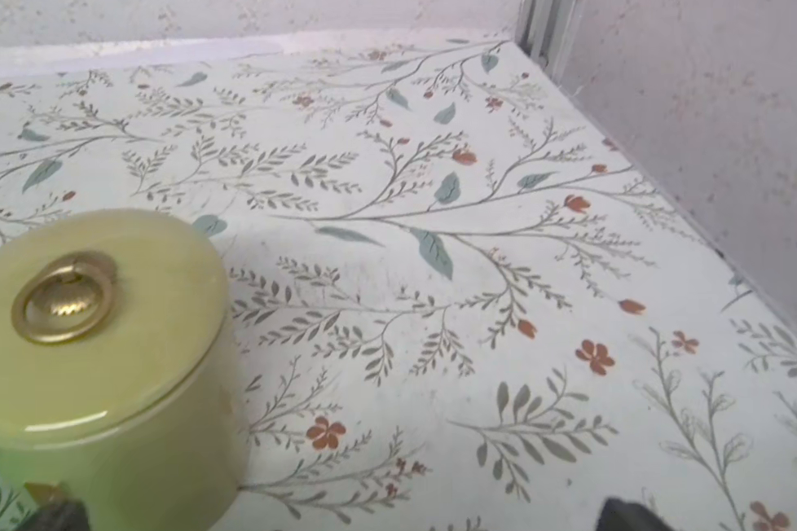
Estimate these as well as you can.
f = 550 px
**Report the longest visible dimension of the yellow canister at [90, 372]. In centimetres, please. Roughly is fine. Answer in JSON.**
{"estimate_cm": 11}

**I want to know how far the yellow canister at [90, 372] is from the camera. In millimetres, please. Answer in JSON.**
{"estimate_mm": 139}

